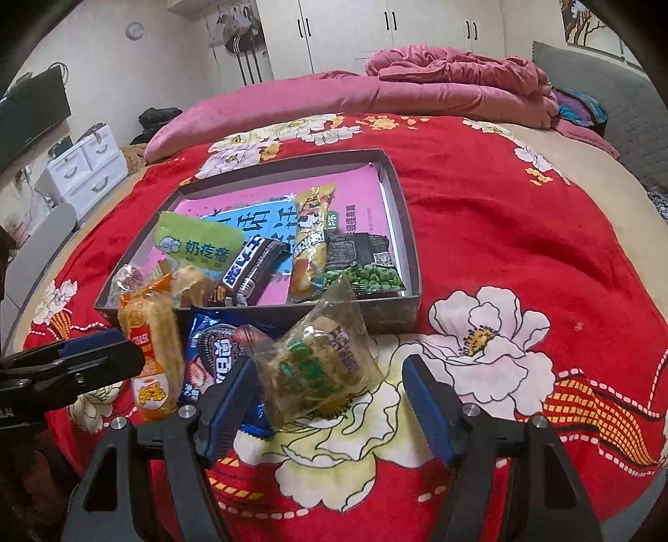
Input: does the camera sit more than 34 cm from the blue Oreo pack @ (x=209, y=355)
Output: No
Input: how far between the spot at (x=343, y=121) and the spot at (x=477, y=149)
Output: 26.2 cm
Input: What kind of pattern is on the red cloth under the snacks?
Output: It has large white and cream flowers, with some yellow-orange patterned details.
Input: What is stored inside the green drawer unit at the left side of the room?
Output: The drawer unit on the left is white, not green, and its drawers are closed, so you can't see what is inside.
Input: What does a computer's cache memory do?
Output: Keeps frequently used data ready for quick access
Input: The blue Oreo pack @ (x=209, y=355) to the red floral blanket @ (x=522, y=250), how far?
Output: 26.8 cm
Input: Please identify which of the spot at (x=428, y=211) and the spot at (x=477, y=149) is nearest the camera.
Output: The spot at (x=428, y=211)
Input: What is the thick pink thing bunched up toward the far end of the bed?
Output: A quilt or comforter
